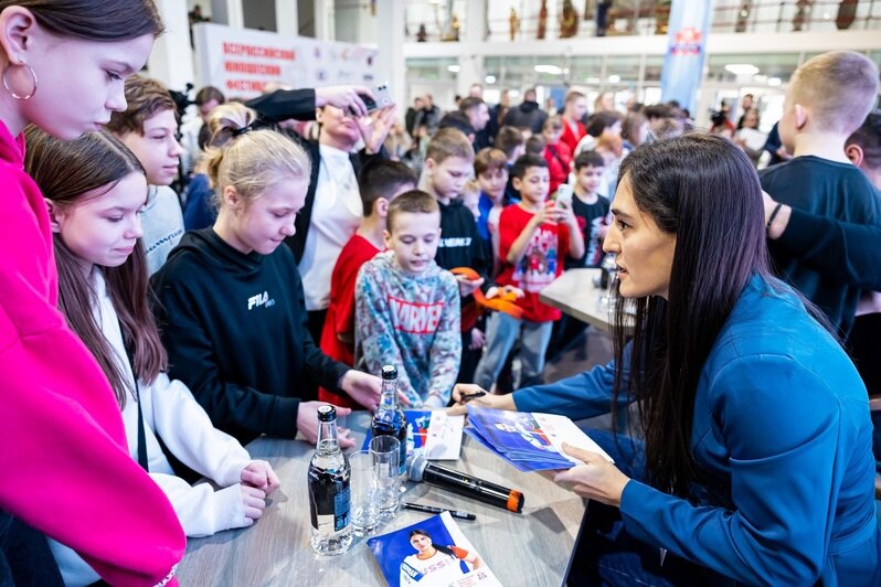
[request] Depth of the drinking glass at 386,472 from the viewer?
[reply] It's roughly 101.7 cm from the lens.
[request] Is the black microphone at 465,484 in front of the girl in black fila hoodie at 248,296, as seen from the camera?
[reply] Yes.
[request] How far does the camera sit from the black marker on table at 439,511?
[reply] The depth is 102.0 cm.
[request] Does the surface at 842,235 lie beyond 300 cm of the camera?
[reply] No.
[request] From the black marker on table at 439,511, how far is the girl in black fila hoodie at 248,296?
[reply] ~62.3 cm
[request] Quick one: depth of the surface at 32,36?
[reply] The surface at 32,36 sits about 68.2 cm away.
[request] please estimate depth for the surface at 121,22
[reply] Looks like 73.6 cm.
